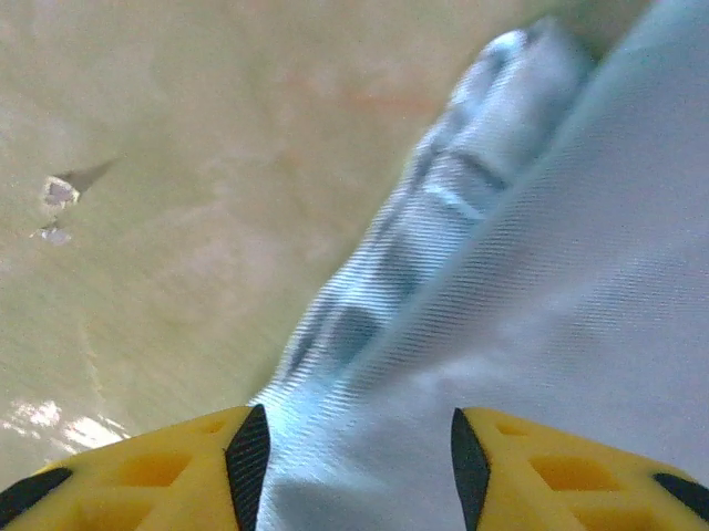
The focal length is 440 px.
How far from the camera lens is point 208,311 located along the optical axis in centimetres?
11.2

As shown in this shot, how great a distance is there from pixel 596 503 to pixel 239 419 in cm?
5.9

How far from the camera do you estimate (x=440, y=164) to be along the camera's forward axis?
5.22 inches

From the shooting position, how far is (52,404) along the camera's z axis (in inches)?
3.85

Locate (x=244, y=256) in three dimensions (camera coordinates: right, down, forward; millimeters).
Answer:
(-29, -2, 113)

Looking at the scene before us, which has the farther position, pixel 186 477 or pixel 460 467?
pixel 460 467

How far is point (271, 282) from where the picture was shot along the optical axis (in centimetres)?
11.8

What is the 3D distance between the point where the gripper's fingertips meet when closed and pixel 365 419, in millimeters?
33

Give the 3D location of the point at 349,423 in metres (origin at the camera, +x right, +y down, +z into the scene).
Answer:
(-0.001, 0.045, 0.124)

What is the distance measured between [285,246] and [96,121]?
0.169 ft

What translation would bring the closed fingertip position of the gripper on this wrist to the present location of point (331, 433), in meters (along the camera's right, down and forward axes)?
(-0.007, 0.018, 0.027)

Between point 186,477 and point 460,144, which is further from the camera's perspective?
point 460,144

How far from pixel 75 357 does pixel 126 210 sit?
3.6 cm

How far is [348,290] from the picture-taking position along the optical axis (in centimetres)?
12.7

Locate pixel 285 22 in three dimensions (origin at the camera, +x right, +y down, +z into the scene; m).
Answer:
(-0.017, -0.059, 0.106)

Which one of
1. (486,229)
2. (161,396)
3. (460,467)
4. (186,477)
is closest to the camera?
(186,477)

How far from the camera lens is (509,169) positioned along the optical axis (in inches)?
5.39

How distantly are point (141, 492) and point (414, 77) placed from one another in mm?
119

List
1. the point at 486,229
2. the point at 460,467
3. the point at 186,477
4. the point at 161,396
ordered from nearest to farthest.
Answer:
the point at 186,477, the point at 460,467, the point at 161,396, the point at 486,229

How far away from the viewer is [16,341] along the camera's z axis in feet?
0.301

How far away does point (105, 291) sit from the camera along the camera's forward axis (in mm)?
99

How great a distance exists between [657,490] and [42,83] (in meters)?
0.126

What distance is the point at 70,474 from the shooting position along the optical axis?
6.2 cm

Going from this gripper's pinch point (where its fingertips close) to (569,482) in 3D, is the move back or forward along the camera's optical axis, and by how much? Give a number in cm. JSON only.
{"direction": "back", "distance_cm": 2.5}

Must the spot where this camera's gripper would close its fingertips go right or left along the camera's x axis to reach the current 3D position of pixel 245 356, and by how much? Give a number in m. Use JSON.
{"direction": "left", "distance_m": 0.031}

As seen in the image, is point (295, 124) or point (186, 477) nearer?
point (186, 477)

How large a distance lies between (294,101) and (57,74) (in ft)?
0.166
